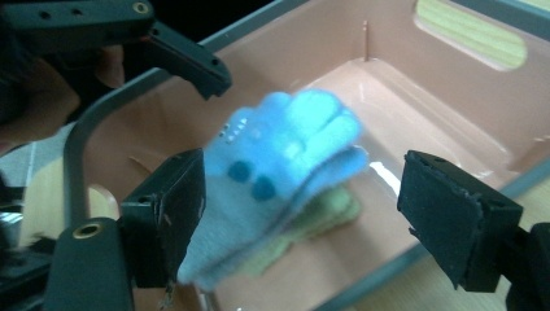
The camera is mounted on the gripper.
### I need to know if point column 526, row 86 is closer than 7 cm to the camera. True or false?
false

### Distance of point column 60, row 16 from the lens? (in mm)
103 mm

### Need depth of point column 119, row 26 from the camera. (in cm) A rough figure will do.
11 cm

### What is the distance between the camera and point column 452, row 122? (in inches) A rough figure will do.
9 in

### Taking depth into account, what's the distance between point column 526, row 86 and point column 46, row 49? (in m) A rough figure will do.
0.24 m

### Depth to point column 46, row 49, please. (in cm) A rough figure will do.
11 cm

